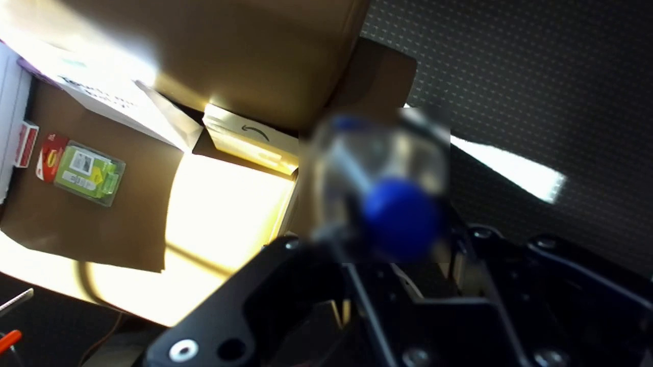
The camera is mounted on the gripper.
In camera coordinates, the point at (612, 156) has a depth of 121.2 centimetres.
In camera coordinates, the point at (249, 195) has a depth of 78.6 centimetres.
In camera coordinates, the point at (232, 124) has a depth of 55.5 centimetres.
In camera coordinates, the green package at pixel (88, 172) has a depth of 73.2 centimetres.
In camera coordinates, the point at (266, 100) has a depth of 50.0 centimetres.
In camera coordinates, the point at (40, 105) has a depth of 76.7 centimetres.
